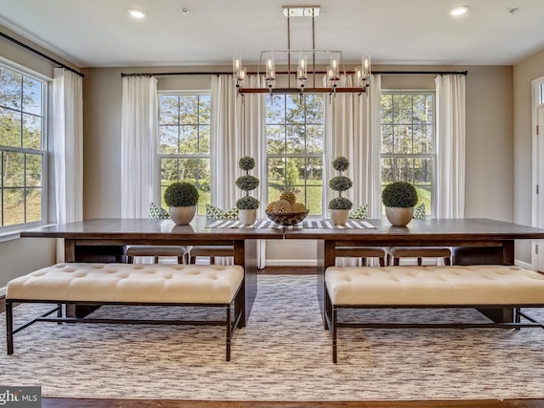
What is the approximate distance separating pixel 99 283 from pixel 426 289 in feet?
6.69

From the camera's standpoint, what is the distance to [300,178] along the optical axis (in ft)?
15.3

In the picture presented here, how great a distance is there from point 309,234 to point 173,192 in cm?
121

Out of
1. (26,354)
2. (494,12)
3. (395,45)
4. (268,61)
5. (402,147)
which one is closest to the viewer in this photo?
(26,354)

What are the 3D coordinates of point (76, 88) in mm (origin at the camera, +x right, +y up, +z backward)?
(-2581, 1534, -4407)

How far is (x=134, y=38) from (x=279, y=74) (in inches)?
72.4

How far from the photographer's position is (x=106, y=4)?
3.08 metres

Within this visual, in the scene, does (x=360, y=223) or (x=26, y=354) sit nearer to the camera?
(x=26, y=354)

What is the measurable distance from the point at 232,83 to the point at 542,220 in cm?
445

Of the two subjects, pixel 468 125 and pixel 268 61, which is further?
pixel 468 125

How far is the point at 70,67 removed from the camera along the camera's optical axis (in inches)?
176

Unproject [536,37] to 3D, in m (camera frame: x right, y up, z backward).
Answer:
(3.01, 1.89, -3.63)

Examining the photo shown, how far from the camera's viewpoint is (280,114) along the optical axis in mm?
4666

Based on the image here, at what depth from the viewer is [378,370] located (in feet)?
6.25

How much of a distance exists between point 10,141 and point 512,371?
4899 mm

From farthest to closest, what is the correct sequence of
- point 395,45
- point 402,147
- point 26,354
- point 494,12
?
point 402,147 → point 395,45 → point 494,12 → point 26,354

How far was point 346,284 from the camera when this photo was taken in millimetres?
2005

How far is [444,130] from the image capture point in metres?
4.47

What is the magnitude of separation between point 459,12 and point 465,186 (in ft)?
7.59

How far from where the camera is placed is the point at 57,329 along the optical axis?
99.4 inches

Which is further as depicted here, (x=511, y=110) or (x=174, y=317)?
(x=511, y=110)

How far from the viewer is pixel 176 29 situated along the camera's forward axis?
356 centimetres

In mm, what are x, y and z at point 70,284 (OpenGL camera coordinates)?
(-1283, -511, -2119)
